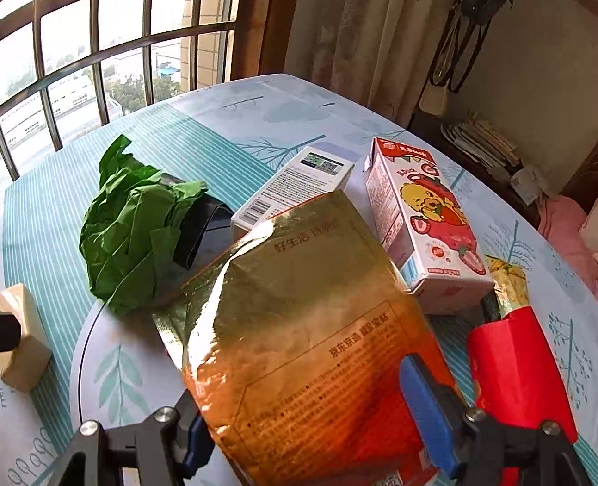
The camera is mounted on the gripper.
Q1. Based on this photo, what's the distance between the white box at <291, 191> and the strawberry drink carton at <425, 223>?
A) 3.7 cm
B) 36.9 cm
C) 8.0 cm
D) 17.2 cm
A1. C) 8.0 cm

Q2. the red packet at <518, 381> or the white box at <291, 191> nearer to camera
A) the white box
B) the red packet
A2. B) the red packet

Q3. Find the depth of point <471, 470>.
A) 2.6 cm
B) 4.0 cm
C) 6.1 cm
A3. B) 4.0 cm

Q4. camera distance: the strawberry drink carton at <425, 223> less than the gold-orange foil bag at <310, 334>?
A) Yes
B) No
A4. B) No

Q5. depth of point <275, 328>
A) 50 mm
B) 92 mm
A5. B) 92 mm

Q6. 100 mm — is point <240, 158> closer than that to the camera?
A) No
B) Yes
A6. A) No

